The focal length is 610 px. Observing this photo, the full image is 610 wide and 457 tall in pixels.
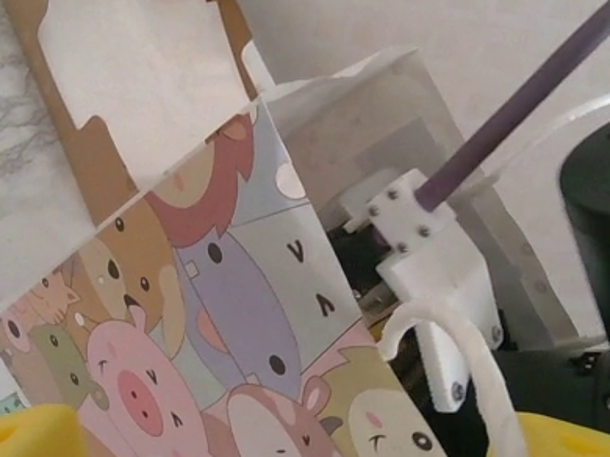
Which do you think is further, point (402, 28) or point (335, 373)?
point (402, 28)

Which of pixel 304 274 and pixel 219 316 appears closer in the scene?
pixel 304 274

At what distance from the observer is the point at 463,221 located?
0.810 feet

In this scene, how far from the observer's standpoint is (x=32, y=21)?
42.7 cm

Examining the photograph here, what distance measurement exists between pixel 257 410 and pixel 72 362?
0.094 meters

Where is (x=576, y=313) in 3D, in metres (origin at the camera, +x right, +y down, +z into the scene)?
(0.266, 0.084, 0.605)

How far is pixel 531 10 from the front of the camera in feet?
1.886

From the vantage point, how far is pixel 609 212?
125 millimetres

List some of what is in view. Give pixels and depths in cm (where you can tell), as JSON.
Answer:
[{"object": "printed wall", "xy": [254, 393], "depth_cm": 17.9}, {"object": "white handle", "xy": [490, 393]}]

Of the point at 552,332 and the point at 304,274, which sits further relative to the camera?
the point at 552,332

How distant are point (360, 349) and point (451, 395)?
0.193 feet

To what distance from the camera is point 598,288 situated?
141 millimetres

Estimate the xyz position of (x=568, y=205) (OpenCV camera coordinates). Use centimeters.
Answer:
(5.8, -0.5, 13.6)

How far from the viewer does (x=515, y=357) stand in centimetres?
20.5

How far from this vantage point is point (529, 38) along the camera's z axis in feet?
1.904

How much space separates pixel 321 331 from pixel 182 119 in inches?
15.10

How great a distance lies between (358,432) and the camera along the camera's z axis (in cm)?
16.1

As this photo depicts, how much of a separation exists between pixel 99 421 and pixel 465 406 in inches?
5.59
